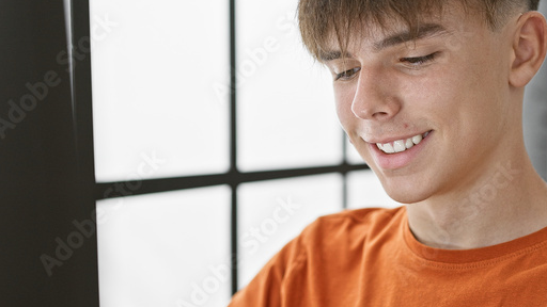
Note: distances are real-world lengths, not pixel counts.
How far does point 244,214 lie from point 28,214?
1.21 metres

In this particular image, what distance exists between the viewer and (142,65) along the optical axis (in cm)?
140

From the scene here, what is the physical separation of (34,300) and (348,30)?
2.00 ft

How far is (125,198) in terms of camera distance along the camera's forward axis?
1.35 m

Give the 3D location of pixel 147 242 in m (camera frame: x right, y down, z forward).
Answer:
(-0.20, 0.14, 1.41)

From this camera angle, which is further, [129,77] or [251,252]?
[251,252]

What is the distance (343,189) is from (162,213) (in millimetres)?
595

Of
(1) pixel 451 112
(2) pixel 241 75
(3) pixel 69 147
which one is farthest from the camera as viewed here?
(2) pixel 241 75

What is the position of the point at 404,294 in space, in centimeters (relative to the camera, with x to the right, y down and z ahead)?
(16, 17, 102)

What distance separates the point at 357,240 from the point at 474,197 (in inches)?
7.8

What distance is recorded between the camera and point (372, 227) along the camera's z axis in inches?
46.1

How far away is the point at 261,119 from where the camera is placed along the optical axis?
1673 millimetres

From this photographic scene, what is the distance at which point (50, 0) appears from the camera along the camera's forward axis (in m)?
0.41

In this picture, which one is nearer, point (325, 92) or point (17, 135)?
point (17, 135)

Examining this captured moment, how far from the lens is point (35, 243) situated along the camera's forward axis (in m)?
0.41

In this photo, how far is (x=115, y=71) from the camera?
52.9 inches

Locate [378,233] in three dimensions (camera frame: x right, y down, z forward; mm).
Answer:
(140, 107, 1148)

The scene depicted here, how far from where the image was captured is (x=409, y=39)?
0.93 m

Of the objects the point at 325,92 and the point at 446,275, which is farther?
the point at 325,92

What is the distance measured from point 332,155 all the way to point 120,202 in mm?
662

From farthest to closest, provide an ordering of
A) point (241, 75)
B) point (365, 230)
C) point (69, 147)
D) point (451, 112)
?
1. point (241, 75)
2. point (365, 230)
3. point (451, 112)
4. point (69, 147)

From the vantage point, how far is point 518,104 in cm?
104

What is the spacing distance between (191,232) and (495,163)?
0.65 metres
